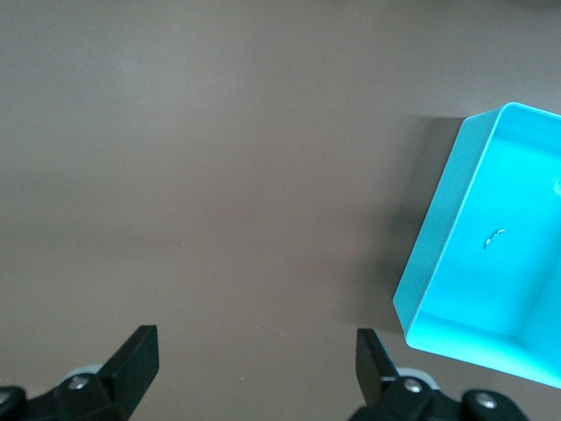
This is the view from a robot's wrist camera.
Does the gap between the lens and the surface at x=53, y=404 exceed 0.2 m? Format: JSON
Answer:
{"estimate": false}
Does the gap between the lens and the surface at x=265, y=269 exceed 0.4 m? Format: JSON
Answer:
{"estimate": true}
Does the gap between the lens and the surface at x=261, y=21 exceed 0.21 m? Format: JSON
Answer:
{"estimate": true}
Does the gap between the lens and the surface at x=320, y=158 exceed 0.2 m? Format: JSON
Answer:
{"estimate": true}
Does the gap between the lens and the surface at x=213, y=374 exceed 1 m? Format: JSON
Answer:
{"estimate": false}
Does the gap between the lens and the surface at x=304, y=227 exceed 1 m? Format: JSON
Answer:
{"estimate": false}
